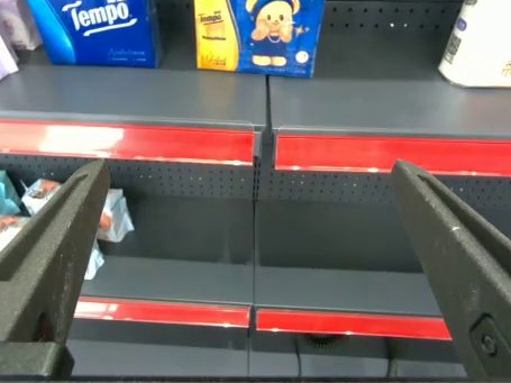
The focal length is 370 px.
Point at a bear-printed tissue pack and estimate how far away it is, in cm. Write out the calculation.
Pixel: (258, 14)
Endpoints: (197, 28), (319, 28)
Size in the image = 319 − 197 = 122 px
Real size ≈ 15.6 cm
Depth = focal length × real size ÷ size in the image = 370 × 15.6 ÷ 122 = 47.3 cm
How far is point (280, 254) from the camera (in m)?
0.789
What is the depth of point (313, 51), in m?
0.478
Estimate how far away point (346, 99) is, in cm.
46.3
